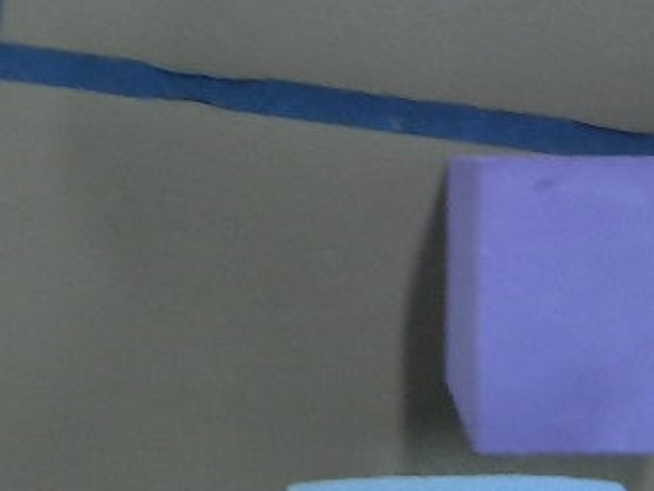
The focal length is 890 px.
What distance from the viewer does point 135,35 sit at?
226mm

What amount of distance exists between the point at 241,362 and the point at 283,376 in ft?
0.037

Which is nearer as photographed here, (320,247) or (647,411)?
(647,411)

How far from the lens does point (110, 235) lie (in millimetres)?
231

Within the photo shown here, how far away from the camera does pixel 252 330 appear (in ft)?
0.763

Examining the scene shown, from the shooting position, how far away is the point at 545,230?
17.2cm

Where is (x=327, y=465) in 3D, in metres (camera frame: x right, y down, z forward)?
(0.000, 0.056, 0.236)

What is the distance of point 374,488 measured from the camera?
160mm

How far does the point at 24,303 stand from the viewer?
0.233 m

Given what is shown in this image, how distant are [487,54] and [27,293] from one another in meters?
0.132

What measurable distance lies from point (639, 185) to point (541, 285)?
1.08 inches

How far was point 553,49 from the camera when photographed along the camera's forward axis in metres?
0.224

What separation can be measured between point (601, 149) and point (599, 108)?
0.034 ft

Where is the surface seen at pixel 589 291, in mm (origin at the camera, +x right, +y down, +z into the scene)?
(52, 9, 174)

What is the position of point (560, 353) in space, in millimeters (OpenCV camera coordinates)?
(46, 21, 176)

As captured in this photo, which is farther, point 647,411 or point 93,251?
point 93,251

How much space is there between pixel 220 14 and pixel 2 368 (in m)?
0.106

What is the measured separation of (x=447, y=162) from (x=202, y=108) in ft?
0.210

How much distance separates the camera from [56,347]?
9.21 inches

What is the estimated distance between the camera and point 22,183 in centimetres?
23.0
